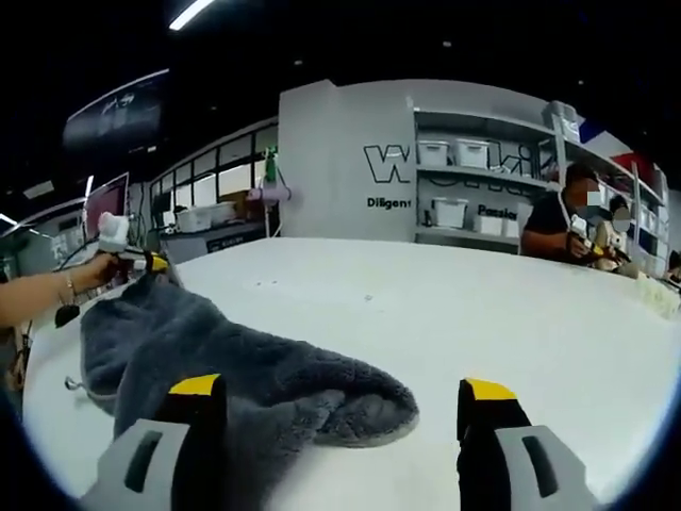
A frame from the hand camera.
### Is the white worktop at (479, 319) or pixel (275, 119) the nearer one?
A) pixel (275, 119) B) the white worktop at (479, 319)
B)

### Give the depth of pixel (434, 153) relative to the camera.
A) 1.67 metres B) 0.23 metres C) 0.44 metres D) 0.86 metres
A)

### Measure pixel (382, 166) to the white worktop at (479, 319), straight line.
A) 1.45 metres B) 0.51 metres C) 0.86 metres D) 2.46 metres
D)

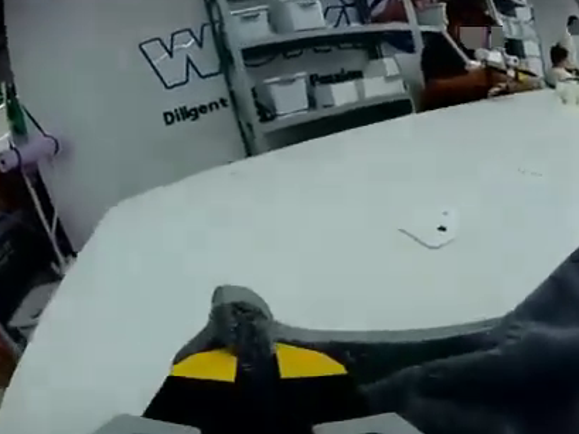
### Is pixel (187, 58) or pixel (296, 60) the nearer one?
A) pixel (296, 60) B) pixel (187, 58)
B)

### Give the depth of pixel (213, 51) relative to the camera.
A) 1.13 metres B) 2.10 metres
B)

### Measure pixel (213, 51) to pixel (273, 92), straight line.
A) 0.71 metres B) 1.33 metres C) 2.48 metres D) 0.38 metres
A)

